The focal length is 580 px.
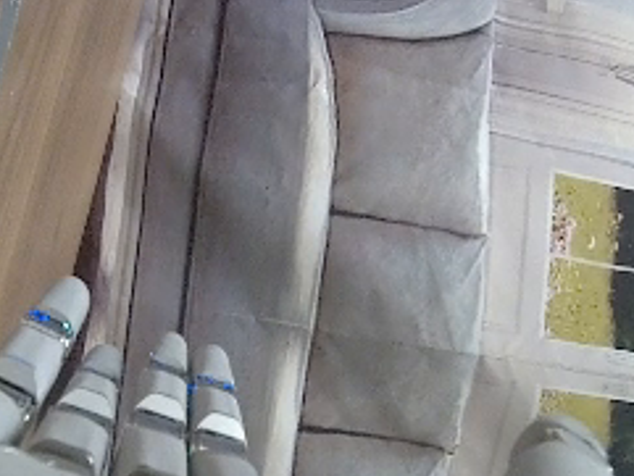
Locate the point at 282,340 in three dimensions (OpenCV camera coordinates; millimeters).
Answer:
(-34, 92, 546)

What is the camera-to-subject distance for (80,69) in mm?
399

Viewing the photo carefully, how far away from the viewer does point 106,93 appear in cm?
49.3

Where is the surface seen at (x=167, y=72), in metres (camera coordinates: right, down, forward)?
(-0.143, -0.138, 0.566)

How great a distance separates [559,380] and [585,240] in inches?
5.12

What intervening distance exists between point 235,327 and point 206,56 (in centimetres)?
23.5

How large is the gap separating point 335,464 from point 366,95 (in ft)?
1.065

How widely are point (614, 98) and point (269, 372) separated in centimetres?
43.1

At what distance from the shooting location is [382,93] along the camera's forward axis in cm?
59.3

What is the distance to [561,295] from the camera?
1.895 ft

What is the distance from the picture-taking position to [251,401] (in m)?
0.532

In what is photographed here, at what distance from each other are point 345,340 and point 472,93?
0.257 m

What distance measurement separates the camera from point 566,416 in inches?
21.51

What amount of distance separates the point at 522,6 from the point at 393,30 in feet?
0.452

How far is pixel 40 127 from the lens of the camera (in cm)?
34.3

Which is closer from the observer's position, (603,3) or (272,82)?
(272,82)

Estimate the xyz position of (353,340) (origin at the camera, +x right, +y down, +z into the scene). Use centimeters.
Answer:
(3.2, 9.1, 54.7)

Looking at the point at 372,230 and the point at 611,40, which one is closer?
the point at 372,230

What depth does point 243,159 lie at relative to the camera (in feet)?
1.805

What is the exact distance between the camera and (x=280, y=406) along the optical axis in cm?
53.7
